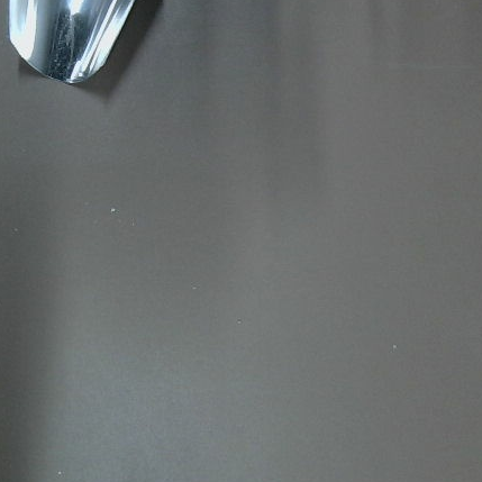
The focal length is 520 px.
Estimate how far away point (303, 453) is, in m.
0.372
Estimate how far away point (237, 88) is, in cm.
37.6
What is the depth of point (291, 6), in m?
0.379
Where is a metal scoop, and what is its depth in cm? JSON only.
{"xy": [72, 2], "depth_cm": 35.1}
